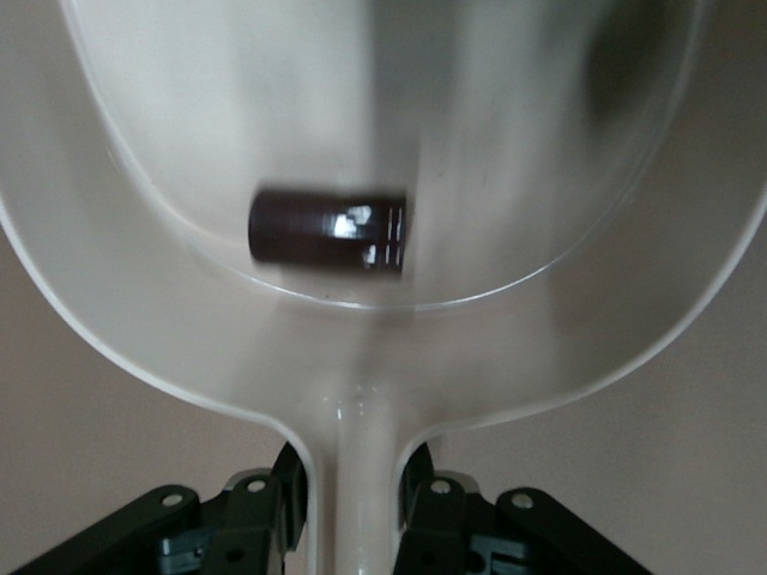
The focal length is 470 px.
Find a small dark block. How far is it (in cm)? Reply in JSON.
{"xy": [327, 230], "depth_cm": 18.1}
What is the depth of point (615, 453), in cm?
20.8
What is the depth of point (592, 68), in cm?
16.4
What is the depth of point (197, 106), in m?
0.17
